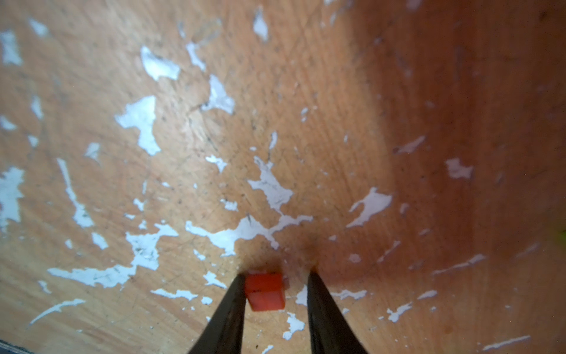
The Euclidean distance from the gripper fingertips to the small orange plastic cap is 0.8 centimeters.
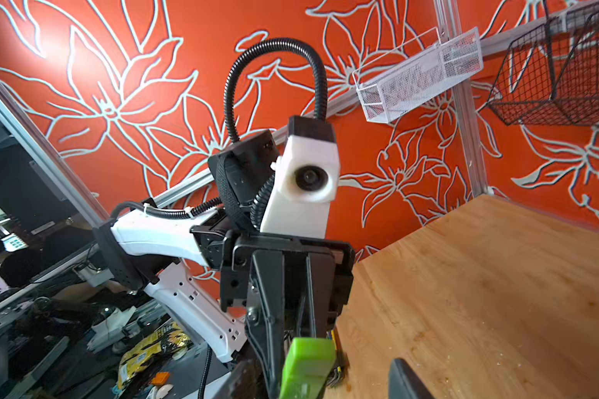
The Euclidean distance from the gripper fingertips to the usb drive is 1.8 centimeters.
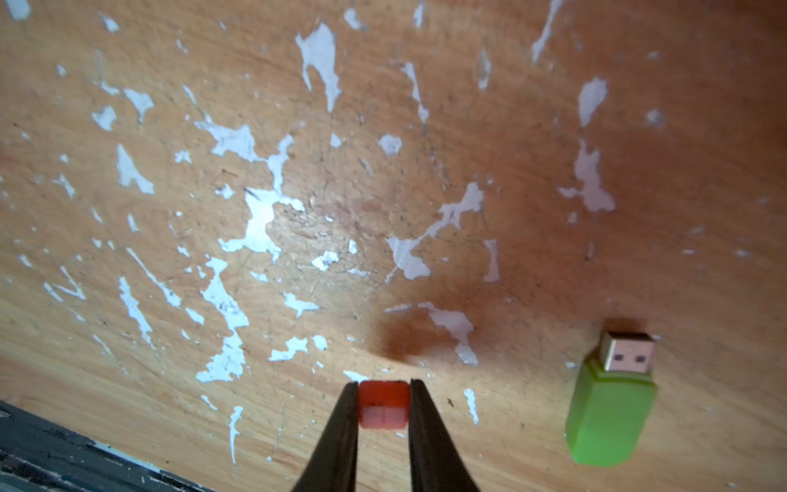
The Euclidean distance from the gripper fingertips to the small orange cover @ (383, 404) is 0.6 centimeters.
